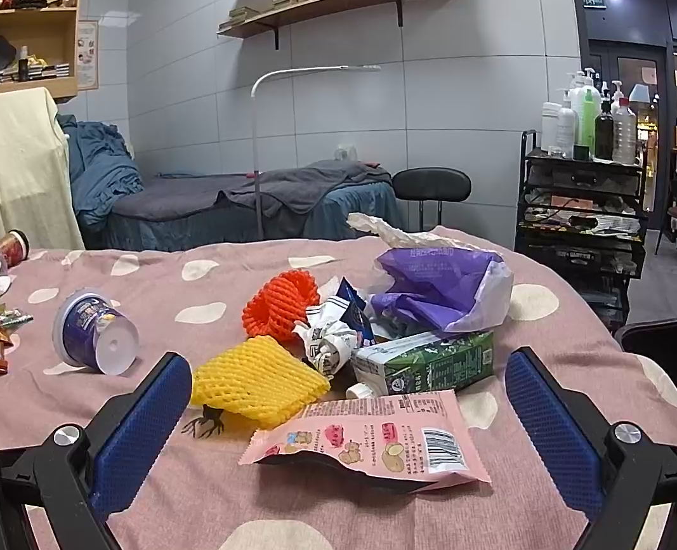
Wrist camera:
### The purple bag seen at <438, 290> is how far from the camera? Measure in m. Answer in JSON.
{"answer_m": 0.357}

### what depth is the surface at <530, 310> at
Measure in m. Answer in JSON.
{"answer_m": 0.373}

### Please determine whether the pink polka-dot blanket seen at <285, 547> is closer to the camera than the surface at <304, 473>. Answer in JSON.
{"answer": true}

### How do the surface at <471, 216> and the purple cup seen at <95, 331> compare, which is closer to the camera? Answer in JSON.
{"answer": "purple cup seen at <95, 331>"}

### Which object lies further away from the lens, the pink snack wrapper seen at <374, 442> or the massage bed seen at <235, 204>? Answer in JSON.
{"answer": "massage bed"}

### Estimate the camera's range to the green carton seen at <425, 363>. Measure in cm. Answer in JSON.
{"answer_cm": 28.1}

